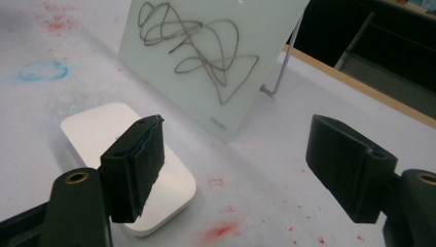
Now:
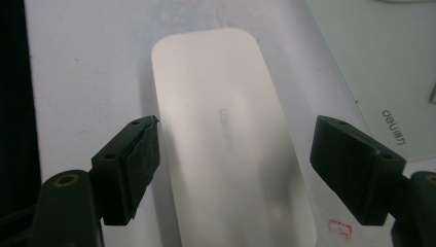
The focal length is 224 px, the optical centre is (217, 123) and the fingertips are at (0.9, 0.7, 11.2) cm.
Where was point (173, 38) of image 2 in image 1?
[73, 118]
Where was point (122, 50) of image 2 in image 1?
[32, 139]
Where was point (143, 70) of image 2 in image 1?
[53, 146]
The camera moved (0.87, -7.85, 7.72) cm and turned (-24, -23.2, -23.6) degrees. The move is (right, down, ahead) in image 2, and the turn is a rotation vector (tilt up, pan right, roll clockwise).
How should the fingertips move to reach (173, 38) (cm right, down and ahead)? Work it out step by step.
Match in image 1: (73, 118)
Lens distortion: small
Corrected for the turn = (73, 118) rotated by (24, 23.2, 23.6) degrees = (199, -14)
Parallax in y = -14 - 38 = -52 px
Pixels from centre = -14 - 123 = -137 px
Depth = (focal length * move down - pixels from centre * move ahead) / parallax = (224 * (-7.85) - (-137) * 7.72) / (-52) = (-1758.4 - (-1057.64)) / (-52) = -700.76 / (-52) = 13.5 cm
Right of the camera = (x - centre x) * depth / focal length = (173 - 217) * 13.5 / 224 = -2.7 cm
Down from the camera = (y - centre y) * depth / focal length = (38 - 123) * 13.5 / 224 = -5.1 cm
Offset = (right, down, depth) - fingertips = (-2.7, -5.1, 13.5) - (0.9, 0.7, 11.2) = (-3.6, -5.8, 2.3) cm
Between the fingers? no
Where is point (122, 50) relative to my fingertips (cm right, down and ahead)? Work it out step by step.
Match in image 1: (32, 139)
Lens distortion: small
Corrected for the turn = (32, 139) rotated by (24, 23.2, 23.6) degrees = (164, -3)
Parallax in y = -3 - 50 = -53 px
Pixels from centre = -3 - 123 = -126 px
Depth = (focal length * move down - pixels from centre * move ahead) / parallax = (224 * (-7.85) - (-126) * 7.72) / (-53) = (-1758.4 - (-972.72)) / (-53) = -785.68 / (-53) = 14.8 cm
Right of the camera = (x - centre x) * depth / focal length = (122 - 217) * 14.8 / 224 = -6.3 cm
Down from the camera = (y - centre y) * depth / focal length = (50 - 123) * 14.8 / 224 = -4.8 cm
Offset = (right, down, depth) - fingertips = (-6.3, -4.8, 14.8) - (0.9, 0.7, 11.2) = (-7.2, -5.5, 3.6) cm
Between the fingers? no
